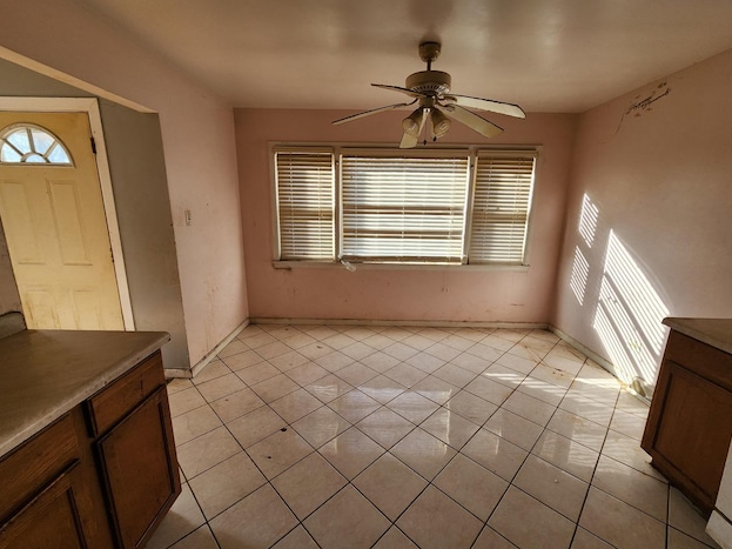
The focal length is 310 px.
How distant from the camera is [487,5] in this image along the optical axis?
153cm

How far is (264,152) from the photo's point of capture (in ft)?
11.0

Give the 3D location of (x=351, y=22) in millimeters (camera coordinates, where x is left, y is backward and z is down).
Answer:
(79, -1709, -1388)

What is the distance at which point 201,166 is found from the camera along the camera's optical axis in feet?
8.89

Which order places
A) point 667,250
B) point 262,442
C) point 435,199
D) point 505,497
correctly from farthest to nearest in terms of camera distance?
1. point 435,199
2. point 667,250
3. point 262,442
4. point 505,497

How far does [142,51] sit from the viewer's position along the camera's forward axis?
1.98m

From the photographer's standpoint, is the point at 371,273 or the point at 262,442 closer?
the point at 262,442

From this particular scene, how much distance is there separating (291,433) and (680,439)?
84.0 inches

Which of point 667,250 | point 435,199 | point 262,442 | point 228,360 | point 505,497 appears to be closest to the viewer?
point 505,497

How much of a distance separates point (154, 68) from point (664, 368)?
3.62 meters

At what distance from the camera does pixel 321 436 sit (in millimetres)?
1967

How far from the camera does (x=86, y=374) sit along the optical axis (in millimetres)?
1019

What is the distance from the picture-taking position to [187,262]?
8.35ft

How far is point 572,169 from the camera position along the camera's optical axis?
10.9 feet

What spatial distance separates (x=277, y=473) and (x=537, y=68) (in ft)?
10.4

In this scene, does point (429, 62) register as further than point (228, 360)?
No

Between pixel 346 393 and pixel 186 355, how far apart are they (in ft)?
4.51

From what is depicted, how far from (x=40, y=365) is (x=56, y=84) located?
204 cm

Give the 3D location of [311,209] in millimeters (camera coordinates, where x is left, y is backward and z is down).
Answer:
(611, -3478, -728)

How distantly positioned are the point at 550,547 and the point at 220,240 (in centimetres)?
322

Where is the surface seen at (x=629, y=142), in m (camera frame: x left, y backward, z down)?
(-2.21, -2.61, -1.11)

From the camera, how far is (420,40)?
6.17 ft
